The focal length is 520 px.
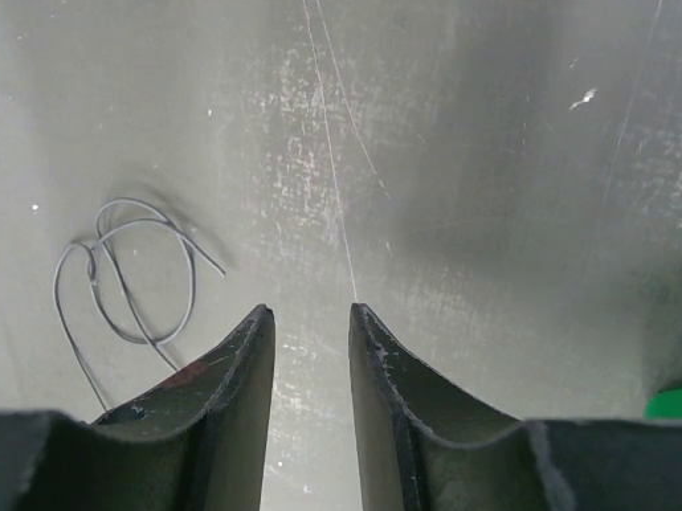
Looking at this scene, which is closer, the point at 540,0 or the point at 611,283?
the point at 540,0

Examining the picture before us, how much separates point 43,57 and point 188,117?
0.075 m

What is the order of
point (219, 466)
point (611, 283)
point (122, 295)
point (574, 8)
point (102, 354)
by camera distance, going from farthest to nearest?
point (102, 354) > point (122, 295) > point (611, 283) > point (574, 8) > point (219, 466)

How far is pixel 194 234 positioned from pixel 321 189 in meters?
0.064

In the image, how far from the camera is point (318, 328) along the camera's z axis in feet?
0.656

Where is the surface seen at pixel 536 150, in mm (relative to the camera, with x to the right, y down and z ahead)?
(53, -28, 141)

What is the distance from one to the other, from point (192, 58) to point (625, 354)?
0.166 m

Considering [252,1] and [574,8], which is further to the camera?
[252,1]

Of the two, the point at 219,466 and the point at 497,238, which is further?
the point at 497,238

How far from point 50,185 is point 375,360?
0.200 meters

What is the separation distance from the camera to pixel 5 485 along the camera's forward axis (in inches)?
1.19

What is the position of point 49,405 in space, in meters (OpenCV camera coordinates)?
(-0.185, 0.095, 0.322)

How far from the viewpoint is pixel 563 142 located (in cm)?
13.7

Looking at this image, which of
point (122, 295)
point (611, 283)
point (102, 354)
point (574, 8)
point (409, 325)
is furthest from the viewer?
point (102, 354)

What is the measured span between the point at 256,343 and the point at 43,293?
0.217 m

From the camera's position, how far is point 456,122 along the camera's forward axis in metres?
0.146

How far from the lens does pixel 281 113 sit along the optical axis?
16.8cm

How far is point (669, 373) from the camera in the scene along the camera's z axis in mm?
150

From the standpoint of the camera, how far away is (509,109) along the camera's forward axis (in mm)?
139

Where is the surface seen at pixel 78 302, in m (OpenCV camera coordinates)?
(-0.135, 0.024, 0.262)

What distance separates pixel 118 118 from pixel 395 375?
0.532 ft

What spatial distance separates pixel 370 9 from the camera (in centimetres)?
14.3

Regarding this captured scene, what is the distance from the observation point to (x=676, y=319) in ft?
0.472
